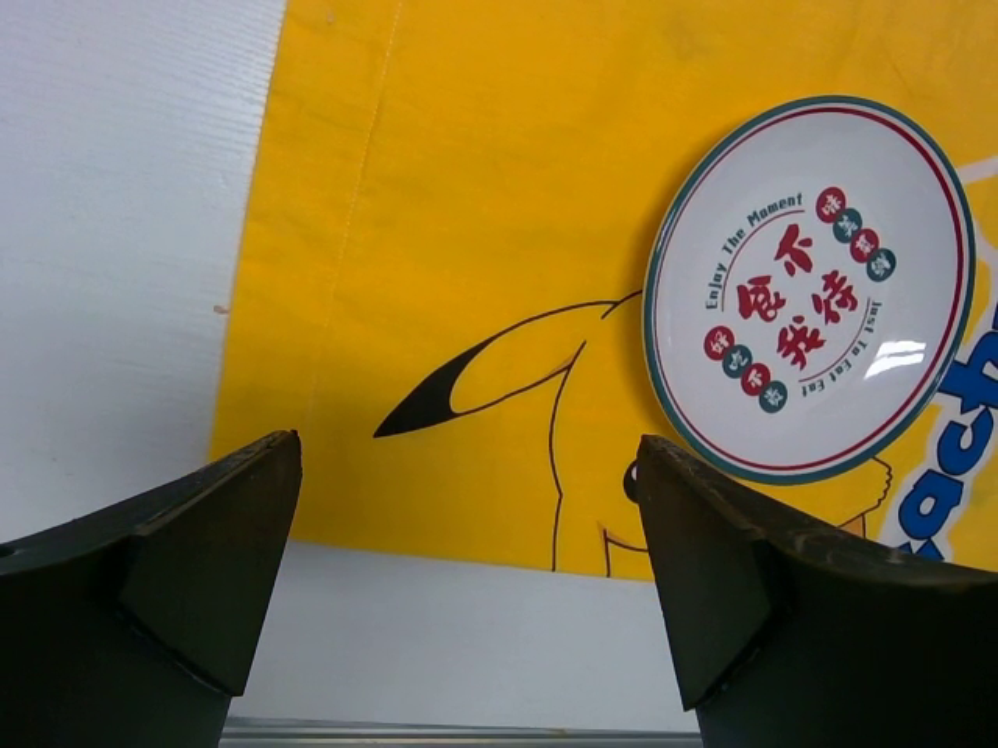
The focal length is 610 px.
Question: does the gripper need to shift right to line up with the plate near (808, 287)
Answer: Yes.

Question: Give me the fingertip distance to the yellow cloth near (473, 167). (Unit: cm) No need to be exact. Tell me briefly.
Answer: Looks like 17cm.

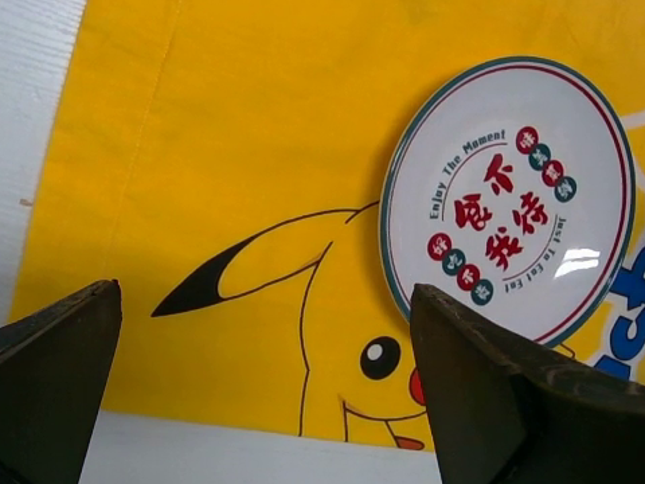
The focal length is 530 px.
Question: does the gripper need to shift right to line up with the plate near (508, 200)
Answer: Yes.

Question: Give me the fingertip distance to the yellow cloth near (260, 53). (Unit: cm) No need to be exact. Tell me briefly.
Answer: Looks like 19cm.

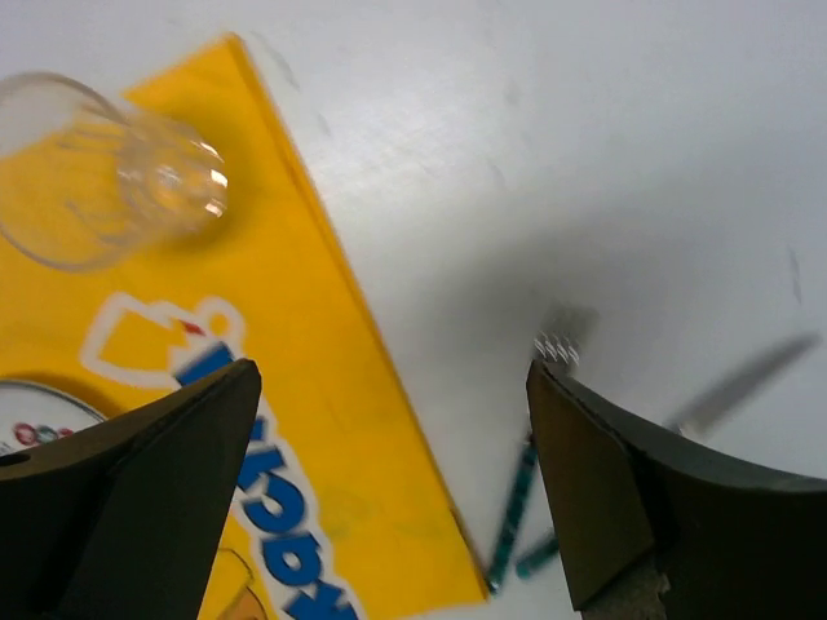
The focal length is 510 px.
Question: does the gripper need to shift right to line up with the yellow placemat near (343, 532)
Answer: No.

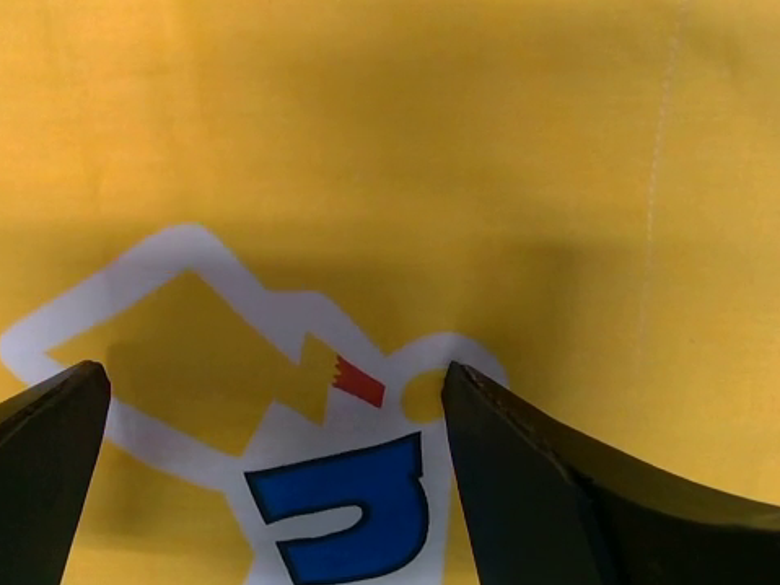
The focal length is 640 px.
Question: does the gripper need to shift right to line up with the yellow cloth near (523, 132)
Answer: Yes.

